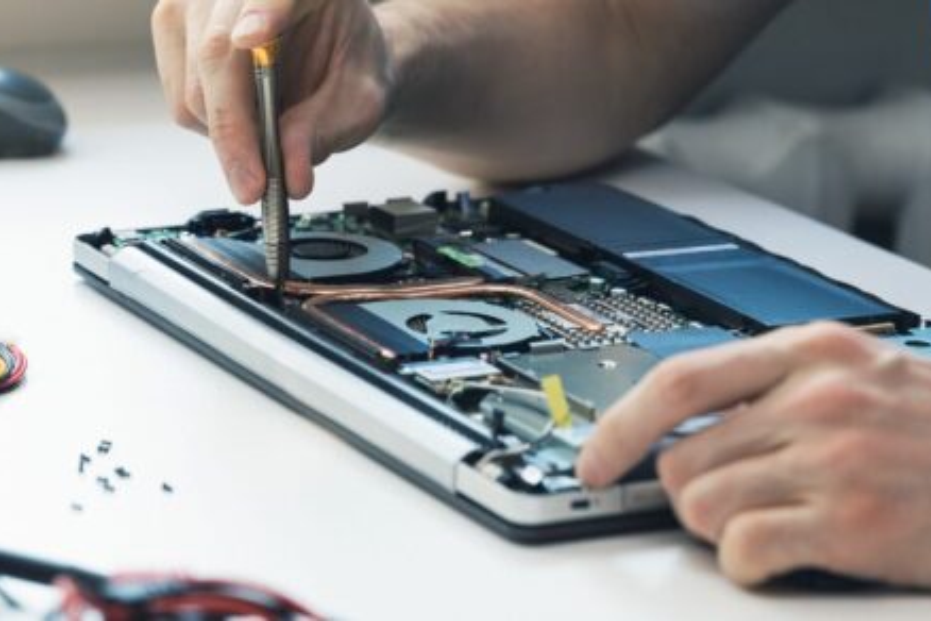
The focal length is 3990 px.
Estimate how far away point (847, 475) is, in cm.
125.2
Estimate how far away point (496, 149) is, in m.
1.753
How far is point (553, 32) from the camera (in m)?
1.804
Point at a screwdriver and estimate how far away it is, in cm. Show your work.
Pixel: (273, 164)
Opposite edges: (266, 45), (279, 296)
Apparent span = √((279 − 266)² + (296 − 45)²) = 251 px
Physical span ≈ 9.6 cm
Distance = focal length × physical span ÷ apparent span = 3990 × 9.6 ÷ 251 = 152.6 cm
